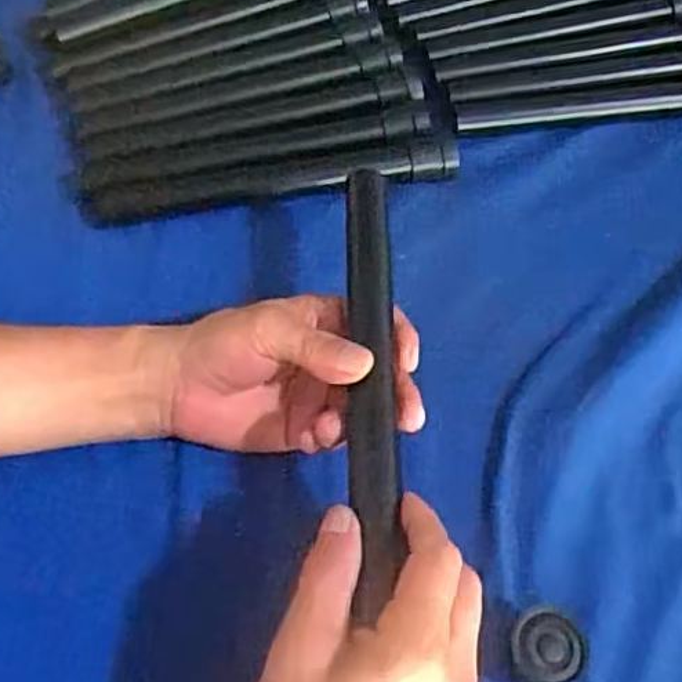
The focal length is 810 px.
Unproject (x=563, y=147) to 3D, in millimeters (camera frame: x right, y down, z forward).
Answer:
(163, -141, 572)

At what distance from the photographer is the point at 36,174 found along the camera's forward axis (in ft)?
1.873

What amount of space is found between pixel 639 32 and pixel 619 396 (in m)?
0.333

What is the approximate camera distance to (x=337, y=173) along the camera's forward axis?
543 mm

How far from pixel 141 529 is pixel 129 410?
68 mm

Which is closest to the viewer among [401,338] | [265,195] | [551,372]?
[401,338]

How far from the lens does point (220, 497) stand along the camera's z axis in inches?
18.04

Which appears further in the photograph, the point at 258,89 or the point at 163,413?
the point at 258,89

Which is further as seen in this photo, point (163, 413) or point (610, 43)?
point (610, 43)

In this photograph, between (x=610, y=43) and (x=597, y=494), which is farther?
(x=610, y=43)

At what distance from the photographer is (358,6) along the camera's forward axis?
0.626 m

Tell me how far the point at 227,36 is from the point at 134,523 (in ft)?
1.193

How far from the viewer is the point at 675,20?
0.622 m

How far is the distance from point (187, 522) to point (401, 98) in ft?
1.068

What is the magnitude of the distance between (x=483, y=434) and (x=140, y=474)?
18.9cm

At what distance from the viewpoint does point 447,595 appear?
32.9 cm

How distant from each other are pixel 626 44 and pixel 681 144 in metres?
0.108

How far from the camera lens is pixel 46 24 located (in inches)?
24.09

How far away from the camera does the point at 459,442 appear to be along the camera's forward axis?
1.488 ft

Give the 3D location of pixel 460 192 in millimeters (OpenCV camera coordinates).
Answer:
(83, -103, 551)

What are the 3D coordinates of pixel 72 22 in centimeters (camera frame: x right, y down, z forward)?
(-20.4, -24.3, 60.3)

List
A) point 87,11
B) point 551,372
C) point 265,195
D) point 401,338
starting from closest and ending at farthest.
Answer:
point 401,338, point 551,372, point 265,195, point 87,11

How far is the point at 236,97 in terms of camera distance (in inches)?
22.92
